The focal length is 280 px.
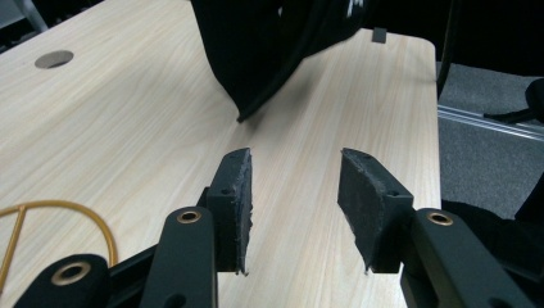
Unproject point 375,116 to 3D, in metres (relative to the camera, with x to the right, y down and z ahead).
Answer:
(0.120, -0.044, 0.323)

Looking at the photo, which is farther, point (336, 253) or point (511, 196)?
point (511, 196)

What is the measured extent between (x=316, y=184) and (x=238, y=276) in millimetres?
106

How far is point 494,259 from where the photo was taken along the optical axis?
2.19 inches

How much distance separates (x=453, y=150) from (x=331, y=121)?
111.0 centimetres

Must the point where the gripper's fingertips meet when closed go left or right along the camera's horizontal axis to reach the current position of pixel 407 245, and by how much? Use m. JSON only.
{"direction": "right", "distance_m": 0.026}

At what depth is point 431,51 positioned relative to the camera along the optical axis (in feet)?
1.369

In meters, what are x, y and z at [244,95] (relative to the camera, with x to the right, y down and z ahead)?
(-0.028, -0.059, 0.279)

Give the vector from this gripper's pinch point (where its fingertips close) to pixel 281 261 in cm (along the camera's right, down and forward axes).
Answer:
(-0.2, 7.5, 10.1)

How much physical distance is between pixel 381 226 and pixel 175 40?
1.467 ft

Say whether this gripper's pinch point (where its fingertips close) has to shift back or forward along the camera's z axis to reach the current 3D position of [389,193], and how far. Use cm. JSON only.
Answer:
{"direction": "back", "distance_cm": 3.8}

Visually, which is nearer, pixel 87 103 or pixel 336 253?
pixel 336 253

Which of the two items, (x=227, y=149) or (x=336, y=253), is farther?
(x=227, y=149)

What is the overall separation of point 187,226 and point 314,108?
11.09 inches

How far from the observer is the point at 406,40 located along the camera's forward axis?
1.440ft

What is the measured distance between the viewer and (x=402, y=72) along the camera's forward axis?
0.381 metres

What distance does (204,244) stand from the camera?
6.1 cm

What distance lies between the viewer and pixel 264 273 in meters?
0.208

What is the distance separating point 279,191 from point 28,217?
0.214 m

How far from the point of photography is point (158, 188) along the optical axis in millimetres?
256

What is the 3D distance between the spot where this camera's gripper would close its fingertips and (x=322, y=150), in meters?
0.179

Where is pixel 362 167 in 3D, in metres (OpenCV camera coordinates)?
(0.029, 0.004, 0.089)

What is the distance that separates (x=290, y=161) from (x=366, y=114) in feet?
0.376

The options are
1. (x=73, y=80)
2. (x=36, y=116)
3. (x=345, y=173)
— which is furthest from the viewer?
(x=73, y=80)

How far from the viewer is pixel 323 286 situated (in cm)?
20.2

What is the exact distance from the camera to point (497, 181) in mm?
1072

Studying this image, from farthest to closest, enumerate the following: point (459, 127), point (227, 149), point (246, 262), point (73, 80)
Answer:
point (459, 127) → point (73, 80) → point (227, 149) → point (246, 262)
